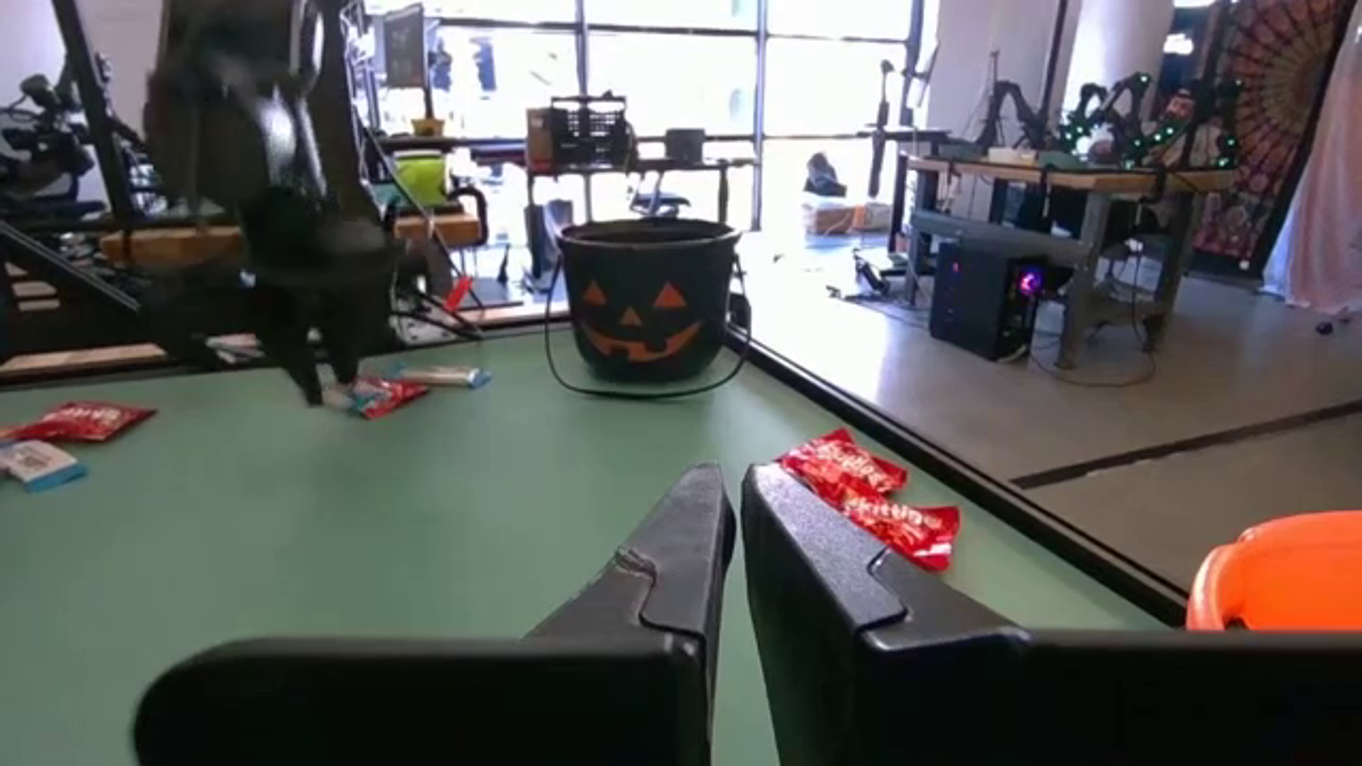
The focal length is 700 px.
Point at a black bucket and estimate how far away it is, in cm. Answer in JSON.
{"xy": [650, 264], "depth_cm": 55.8}
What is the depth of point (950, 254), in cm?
340.5
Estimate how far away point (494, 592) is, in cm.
36.6
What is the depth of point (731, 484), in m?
0.472
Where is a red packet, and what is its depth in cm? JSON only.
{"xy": [81, 422], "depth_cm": 51.1}
